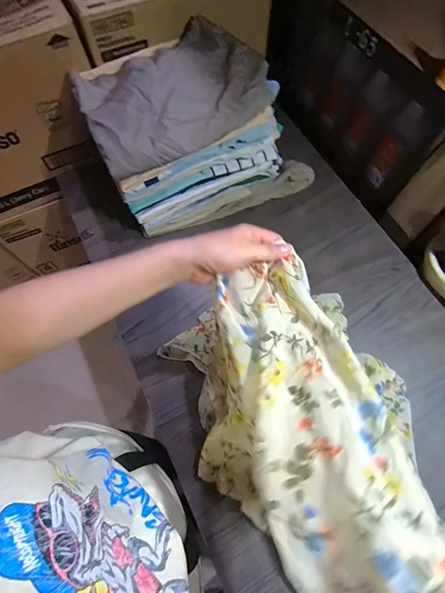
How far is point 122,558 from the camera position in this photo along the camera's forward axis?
26.4 cm

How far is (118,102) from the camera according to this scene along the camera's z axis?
578mm

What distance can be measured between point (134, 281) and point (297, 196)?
51.9cm

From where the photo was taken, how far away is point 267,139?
62.6 centimetres

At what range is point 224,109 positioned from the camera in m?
0.565

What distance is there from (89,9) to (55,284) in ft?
1.788

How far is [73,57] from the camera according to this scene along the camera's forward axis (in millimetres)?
608

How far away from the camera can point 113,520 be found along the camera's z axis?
268 millimetres

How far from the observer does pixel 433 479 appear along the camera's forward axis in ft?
1.736

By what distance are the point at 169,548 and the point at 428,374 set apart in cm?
51.9

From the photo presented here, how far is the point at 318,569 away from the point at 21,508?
0.726 ft

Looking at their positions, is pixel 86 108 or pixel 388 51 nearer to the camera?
pixel 86 108

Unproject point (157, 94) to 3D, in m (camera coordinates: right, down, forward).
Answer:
(-0.112, -0.347, 0.556)

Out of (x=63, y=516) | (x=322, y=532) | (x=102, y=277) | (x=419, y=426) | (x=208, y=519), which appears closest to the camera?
(x=63, y=516)

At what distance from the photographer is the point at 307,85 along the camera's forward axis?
94.6 cm

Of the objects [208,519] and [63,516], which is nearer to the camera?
[63,516]

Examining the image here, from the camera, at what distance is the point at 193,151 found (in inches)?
22.84

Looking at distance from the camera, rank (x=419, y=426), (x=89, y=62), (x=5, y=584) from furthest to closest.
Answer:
1. (x=89, y=62)
2. (x=419, y=426)
3. (x=5, y=584)

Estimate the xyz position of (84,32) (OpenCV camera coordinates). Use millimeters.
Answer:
(-244, -467, 575)

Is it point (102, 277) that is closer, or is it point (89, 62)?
point (102, 277)

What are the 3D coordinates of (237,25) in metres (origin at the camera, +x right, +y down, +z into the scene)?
(0.032, -0.566, 0.677)

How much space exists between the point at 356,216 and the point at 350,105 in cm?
41.9

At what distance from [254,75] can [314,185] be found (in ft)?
0.911
